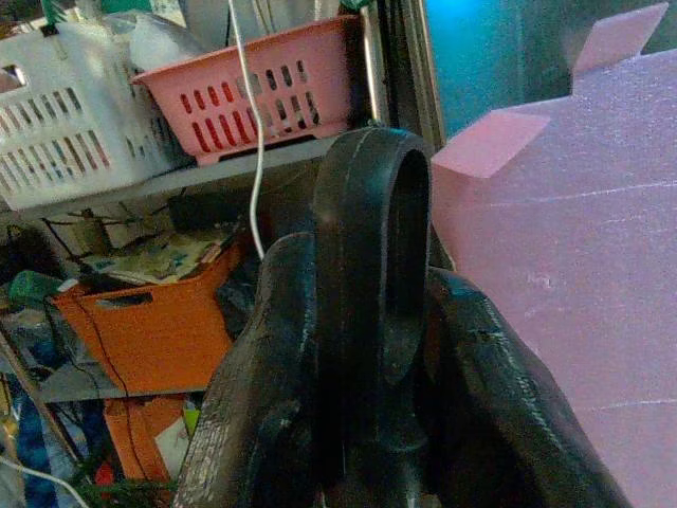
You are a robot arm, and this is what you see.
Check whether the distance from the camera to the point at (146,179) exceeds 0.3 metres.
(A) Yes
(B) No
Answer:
A
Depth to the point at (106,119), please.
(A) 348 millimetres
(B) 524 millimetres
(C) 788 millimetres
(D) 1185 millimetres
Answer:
B
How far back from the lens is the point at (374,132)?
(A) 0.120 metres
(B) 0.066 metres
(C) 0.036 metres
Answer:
B
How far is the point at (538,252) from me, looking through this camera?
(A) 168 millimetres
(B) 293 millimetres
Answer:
B
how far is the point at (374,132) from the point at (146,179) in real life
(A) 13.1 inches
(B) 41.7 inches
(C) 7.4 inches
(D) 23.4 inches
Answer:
D
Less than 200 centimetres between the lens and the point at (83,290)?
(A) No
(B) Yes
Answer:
B
